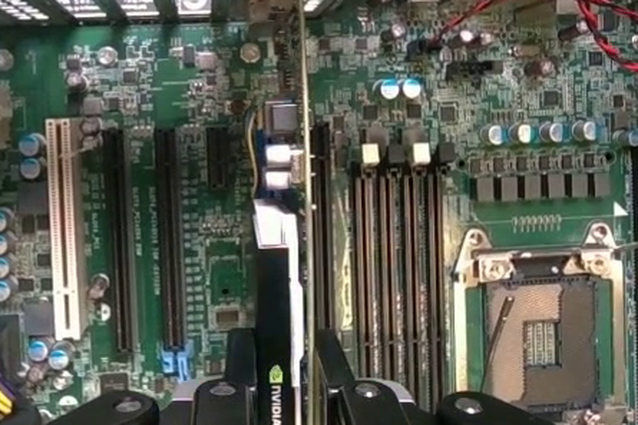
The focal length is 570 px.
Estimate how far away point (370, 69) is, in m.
0.237
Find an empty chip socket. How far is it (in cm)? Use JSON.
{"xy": [536, 329], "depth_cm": 24.1}
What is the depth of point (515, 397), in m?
0.240
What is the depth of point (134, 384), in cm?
23.2
